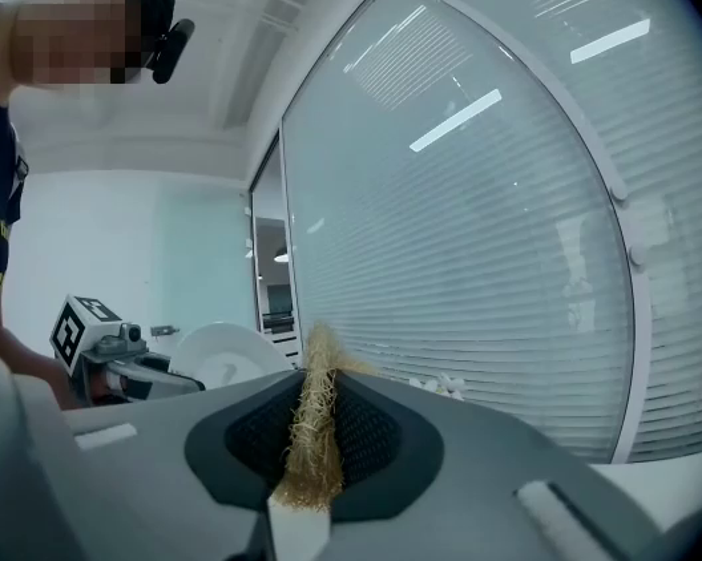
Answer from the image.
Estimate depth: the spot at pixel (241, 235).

163 cm

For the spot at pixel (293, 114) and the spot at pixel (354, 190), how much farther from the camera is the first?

31 cm

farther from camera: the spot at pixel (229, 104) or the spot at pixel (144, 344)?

the spot at pixel (229, 104)

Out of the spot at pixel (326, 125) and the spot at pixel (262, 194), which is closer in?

the spot at pixel (326, 125)

